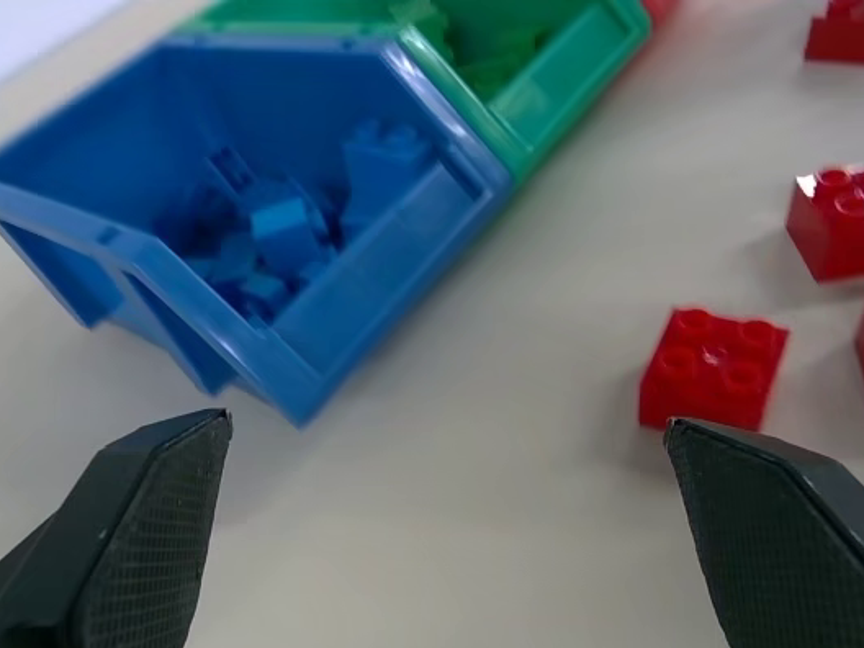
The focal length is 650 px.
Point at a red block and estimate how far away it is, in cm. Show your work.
Pixel: (715, 364)
Opposite edges: (651, 364), (772, 384)
Span in pixels = sqrt((772 - 651)**2 + (384 - 364)**2) = 123 px
Real span ~ 3.1 cm
Distance = focal length * real span / span in pixels = 650 * 3.1 / 123 = 16.4 cm
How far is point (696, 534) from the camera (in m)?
0.094
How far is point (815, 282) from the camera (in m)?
0.202
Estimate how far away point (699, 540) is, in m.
0.094
